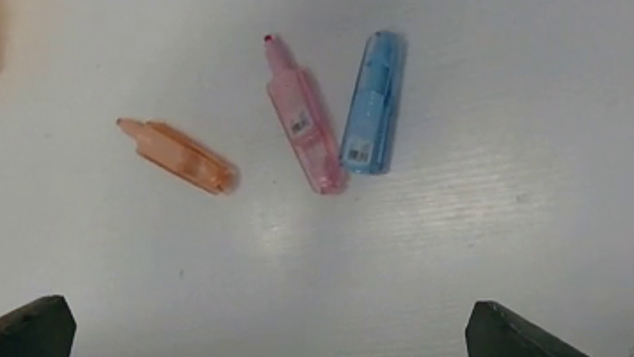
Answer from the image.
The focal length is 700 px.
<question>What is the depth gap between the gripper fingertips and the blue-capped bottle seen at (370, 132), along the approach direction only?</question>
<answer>22.4 cm ahead.</answer>
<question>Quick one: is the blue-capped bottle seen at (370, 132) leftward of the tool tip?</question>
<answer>No.</answer>
